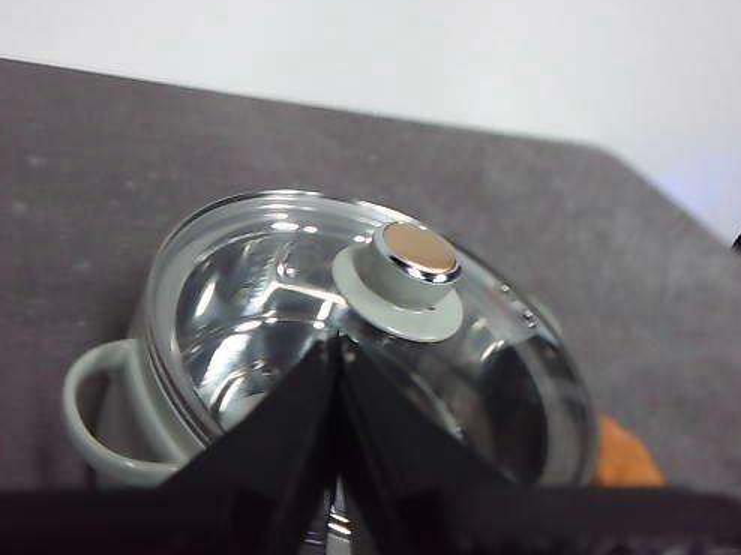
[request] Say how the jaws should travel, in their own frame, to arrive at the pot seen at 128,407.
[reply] 0.091 m to the left, 0.111 m down, 0.138 m forward
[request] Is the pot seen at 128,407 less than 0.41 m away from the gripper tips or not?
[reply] yes
